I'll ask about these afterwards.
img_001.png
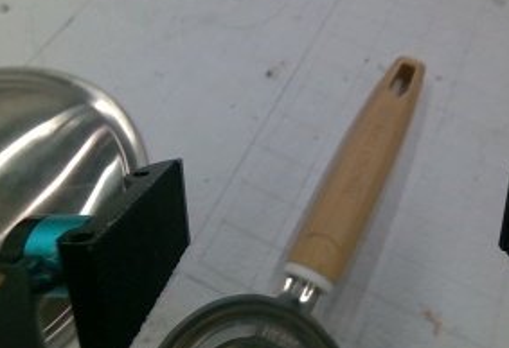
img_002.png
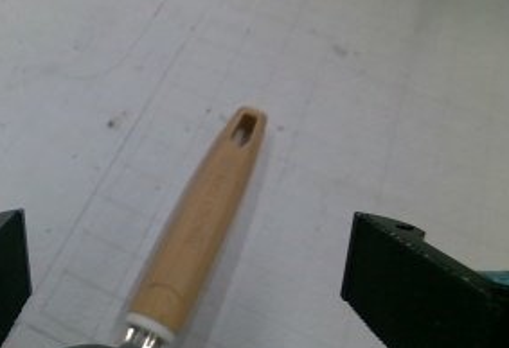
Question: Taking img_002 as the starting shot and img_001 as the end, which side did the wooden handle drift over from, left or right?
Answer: left

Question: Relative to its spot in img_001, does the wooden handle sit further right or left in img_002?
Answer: left

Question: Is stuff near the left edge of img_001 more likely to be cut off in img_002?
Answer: yes

